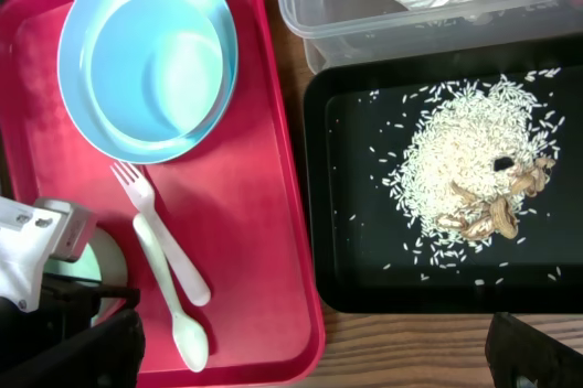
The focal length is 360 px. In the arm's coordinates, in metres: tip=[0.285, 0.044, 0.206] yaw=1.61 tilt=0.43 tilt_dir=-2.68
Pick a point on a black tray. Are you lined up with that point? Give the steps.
Black tray: pixel (351, 222)
Going straight down, the gripper lands at: (362, 230)
Error right in the picture ≈ -0.009 m
Error up in the picture ≈ 0.007 m
Picture right, in the arm's axes = (cos(yaw), sin(yaw)) = (cos(1.61), sin(1.61)) = (-0.039, 0.999)
Picture up, in the arm's axes = (-sin(yaw), cos(yaw)) = (-0.999, -0.039)
Move = error right * picture right + error up * picture up = -0.009 * (-0.039, 0.999) + 0.007 * (-0.999, -0.039) = (-0.007, -0.009) m
Goal = tip + move = (0.285, 0.044) + (-0.007, -0.009) = (0.278, 0.035) m
Length of the move = sqrt((-0.007)^2 + (-0.009)^2) = 0.011 m
Lined up (within 0.02 m)? 0.011 < 0.02, so yes
